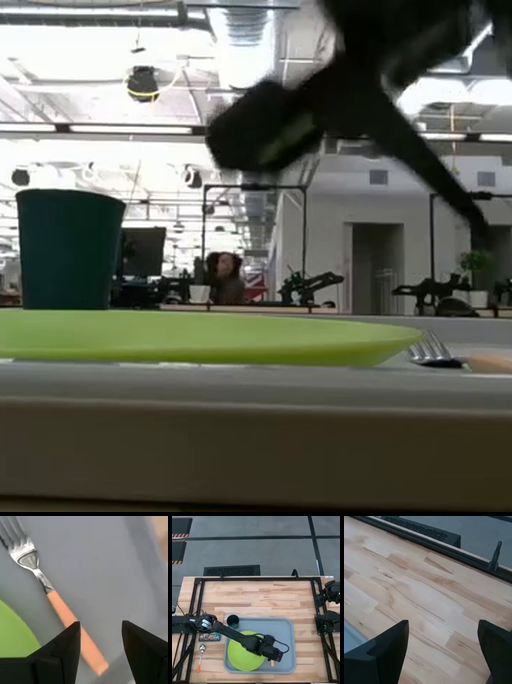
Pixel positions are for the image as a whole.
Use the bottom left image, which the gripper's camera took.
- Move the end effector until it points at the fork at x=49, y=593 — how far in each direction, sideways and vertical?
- Move the gripper 5.0 cm to the left and 1.0 cm up.
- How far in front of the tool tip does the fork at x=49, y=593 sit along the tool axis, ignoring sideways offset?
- About 5.5 cm.
